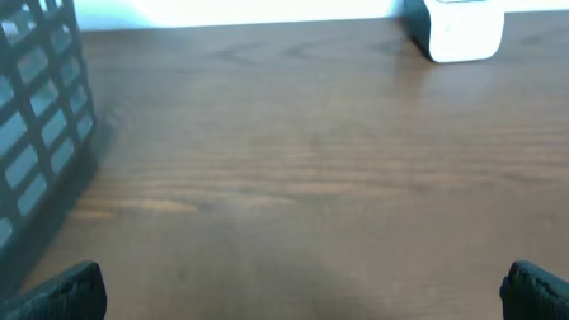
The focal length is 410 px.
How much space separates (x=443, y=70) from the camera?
0.462 m

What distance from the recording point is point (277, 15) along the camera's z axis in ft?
1.884

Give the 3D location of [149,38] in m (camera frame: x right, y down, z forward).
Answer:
(-0.179, -0.161, 0.546)

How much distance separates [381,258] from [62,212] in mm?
230

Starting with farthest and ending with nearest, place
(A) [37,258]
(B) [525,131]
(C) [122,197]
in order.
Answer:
(B) [525,131] > (C) [122,197] > (A) [37,258]

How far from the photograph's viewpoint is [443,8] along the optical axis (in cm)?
43.8

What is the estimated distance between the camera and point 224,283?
26.3cm

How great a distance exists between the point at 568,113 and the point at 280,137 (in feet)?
0.932

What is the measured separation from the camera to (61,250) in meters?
0.286

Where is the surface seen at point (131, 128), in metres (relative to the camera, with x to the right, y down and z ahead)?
(-0.143, -0.030, 0.392)

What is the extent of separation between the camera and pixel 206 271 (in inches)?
10.64

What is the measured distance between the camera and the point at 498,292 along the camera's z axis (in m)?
0.251

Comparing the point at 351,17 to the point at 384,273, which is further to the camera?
the point at 351,17

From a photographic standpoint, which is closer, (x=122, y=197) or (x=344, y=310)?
(x=344, y=310)

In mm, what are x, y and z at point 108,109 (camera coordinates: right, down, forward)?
(-176, -51, 418)

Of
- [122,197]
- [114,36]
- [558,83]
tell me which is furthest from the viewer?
[114,36]

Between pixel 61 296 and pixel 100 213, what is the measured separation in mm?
243

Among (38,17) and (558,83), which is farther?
(558,83)

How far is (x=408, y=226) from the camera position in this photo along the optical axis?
0.292 metres

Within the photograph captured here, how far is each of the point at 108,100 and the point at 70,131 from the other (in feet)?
0.475

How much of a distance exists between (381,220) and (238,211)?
0.344 feet

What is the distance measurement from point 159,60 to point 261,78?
133 mm

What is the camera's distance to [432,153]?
351mm
